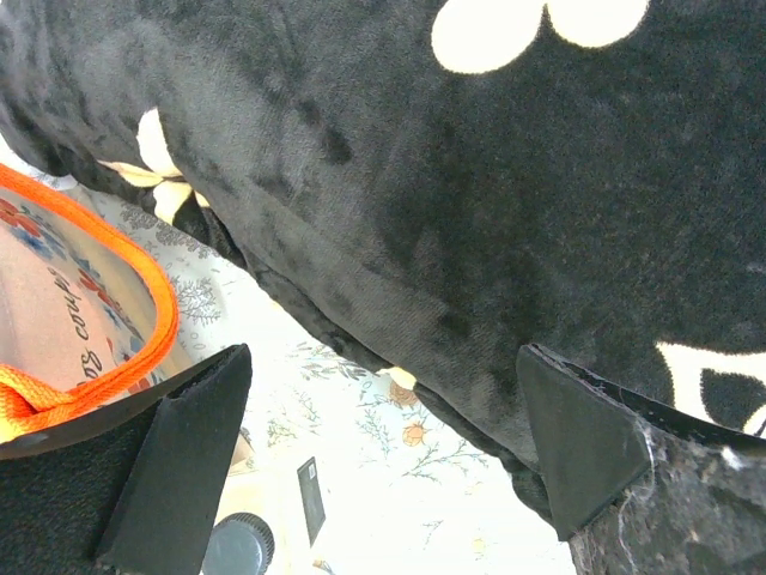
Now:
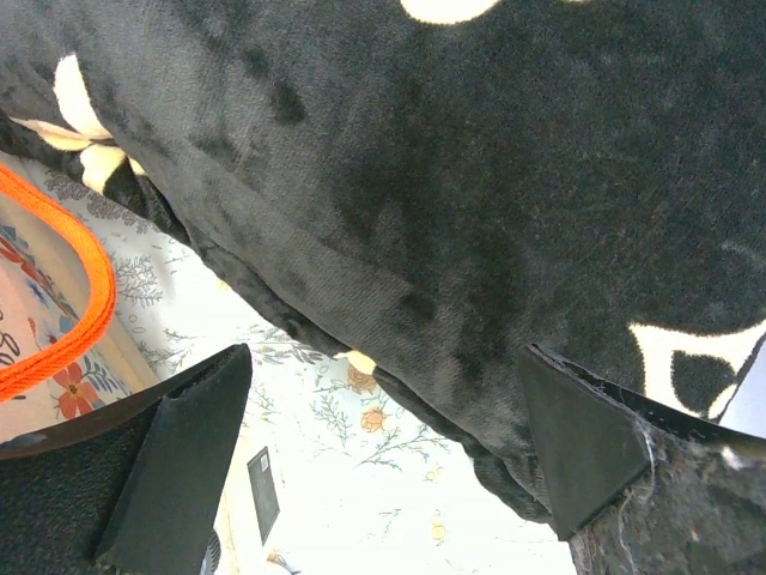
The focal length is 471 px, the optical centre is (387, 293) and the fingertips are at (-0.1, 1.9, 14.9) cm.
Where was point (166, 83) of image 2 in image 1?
[232, 131]
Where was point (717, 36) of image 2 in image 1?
[734, 72]
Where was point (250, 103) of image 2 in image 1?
[304, 146]
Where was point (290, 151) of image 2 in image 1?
[338, 187]
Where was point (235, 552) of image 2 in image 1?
[288, 548]
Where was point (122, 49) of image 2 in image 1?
[196, 103]
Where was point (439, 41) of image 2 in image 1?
[470, 88]
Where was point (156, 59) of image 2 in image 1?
[224, 111]
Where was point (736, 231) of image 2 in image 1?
[761, 254]
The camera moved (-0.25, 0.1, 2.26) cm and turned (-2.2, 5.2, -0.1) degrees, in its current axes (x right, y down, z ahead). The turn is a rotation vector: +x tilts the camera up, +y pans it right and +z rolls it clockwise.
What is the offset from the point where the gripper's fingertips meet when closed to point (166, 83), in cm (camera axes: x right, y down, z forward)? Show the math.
Match in image 1: (232, 131)
Lens distortion: small
With the camera's turn undone = (232, 131) rotated by (2.2, -5.2, 0.1) degrees = (181, 104)
Disparity in y = 104 - 83 = 21 px
Pixels from centre = 104 - 293 = -189 px
Depth = (focal length * move down - pixels from centre * move ahead) / disparity = (471 * 0.1 - (-189) * 2.26) / 21 = (47.1 - (-427.14)) / 21 = 474.24 / 21 = 22.6 cm
Right of the camera: about -10.7 cm
Down from the camera: about -10.2 cm
From the fingertips = (right, down, depth) - fingertips = (-10.7, -10.2, 22.6) - (-0.1, 1.9, 14.9) = (-10.6, -12.1, 7.7) cm
Between the fingers? no
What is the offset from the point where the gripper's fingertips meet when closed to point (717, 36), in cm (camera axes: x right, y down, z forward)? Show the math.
Match in image 1: (734, 72)
Lens distortion: small
With the camera's turn undone = (734, 72) rotated by (2.2, -5.2, 0.1) degrees = (678, 64)
Disparity in x = 678 - 717 = -39 px
Pixels from centre = 678 - 387 = 291 px
Depth = (focal length * move right - pixels from centre * move ahead) / disparity = (471 * (-0.25) - 291 * 2.26) / (-39) = (-117.75 - 657.66) / (-39) = -775.41 / (-39) = 19.9 cm
Right of the camera: about 14.2 cm
Down from the camera: about -11.0 cm
From the fingertips = (right, down, depth) - fingertips = (14.2, -11.0, 19.9) - (-0.1, 1.9, 14.9) = (14.3, -12.9, 5.0) cm
Between the fingers? no
